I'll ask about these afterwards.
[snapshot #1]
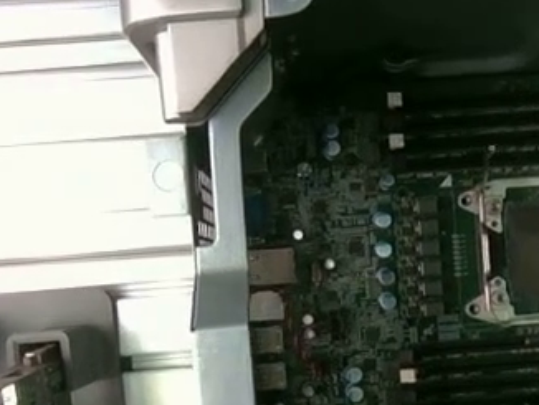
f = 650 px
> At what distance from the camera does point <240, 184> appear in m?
0.205 metres
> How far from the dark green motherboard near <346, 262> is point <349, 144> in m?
0.060 metres
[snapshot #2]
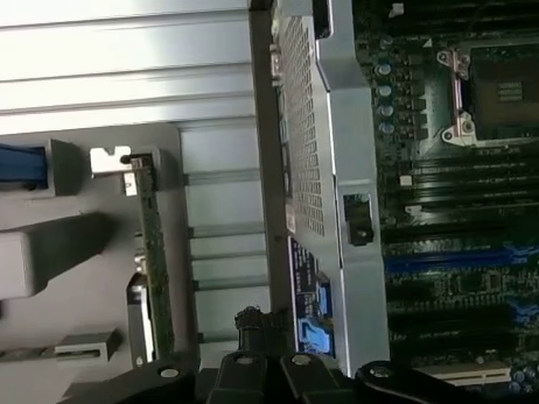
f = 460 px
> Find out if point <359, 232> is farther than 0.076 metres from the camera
yes
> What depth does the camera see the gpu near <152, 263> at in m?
0.266 metres
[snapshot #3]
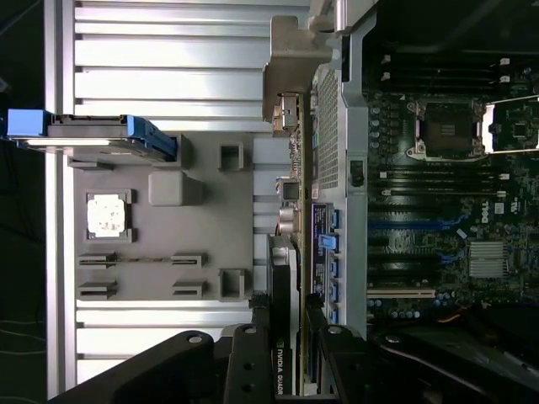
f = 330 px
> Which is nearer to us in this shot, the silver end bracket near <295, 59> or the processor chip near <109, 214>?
the silver end bracket
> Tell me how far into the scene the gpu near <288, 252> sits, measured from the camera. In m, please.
0.144 metres
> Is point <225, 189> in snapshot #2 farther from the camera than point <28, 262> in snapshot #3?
no
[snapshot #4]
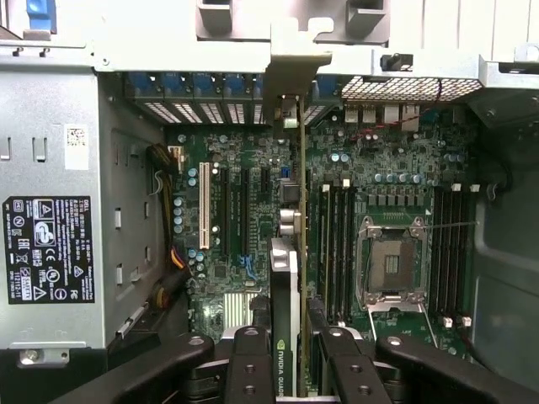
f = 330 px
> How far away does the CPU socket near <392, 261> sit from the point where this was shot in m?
0.354 metres
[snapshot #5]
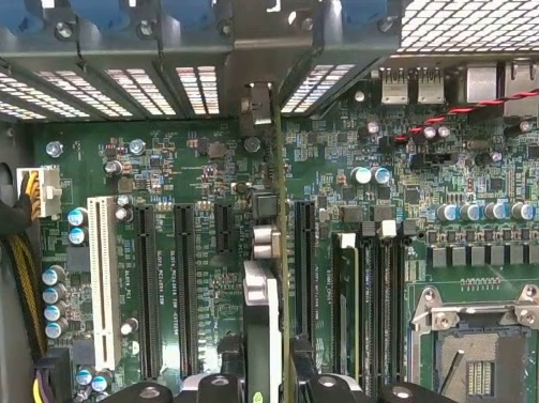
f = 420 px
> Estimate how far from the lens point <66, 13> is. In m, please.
0.101 metres
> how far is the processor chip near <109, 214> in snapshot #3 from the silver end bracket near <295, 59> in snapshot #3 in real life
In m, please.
0.339 metres
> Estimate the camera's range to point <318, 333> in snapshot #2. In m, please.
0.211 metres
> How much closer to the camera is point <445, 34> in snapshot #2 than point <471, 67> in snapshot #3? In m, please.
0.071 metres
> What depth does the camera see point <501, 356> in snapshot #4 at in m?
0.320 metres
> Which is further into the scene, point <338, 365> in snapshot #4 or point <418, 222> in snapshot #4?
point <418, 222> in snapshot #4
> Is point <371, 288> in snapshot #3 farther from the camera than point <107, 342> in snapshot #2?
yes
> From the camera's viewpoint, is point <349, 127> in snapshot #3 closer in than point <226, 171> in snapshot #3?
yes
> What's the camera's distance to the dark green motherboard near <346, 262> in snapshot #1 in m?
0.332 metres
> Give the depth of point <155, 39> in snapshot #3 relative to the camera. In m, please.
0.410 metres
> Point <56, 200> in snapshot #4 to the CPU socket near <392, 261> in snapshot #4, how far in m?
0.310 metres
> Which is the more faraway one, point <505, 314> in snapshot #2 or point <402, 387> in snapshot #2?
point <505, 314> in snapshot #2
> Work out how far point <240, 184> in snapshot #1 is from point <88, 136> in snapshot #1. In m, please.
0.189 metres
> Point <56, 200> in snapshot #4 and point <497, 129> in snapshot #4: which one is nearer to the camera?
point <56, 200> in snapshot #4
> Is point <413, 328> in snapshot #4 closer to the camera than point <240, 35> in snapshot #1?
no
